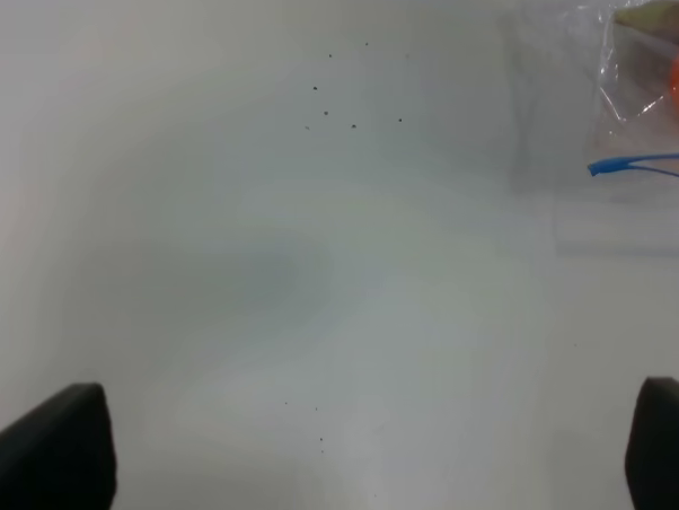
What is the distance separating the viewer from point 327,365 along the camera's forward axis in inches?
15.32

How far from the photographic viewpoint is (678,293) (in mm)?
411

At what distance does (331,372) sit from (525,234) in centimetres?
15.8

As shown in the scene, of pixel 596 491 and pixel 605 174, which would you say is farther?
pixel 605 174

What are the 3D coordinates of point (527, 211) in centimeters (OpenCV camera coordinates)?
(12.4, -2.9, 45.1)

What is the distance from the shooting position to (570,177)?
1.529 feet

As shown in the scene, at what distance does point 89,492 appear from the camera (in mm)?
114

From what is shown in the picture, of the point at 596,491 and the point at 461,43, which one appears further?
the point at 461,43

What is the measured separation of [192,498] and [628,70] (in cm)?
42.4

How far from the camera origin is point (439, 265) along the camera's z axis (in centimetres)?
42.7

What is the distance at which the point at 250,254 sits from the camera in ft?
1.41

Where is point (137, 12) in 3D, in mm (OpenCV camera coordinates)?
(-154, -185, 533)

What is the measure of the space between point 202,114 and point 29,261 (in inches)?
5.87

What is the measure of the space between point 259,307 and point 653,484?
31.5cm

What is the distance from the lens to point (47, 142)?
46.7 centimetres

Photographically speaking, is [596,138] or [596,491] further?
[596,138]

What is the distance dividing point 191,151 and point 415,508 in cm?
27.1

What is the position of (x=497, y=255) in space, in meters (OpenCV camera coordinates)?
(0.100, 0.000, 0.431)

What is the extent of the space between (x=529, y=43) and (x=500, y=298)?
225 millimetres

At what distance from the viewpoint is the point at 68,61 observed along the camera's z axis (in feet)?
1.66

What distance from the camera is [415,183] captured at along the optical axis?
0.46 m
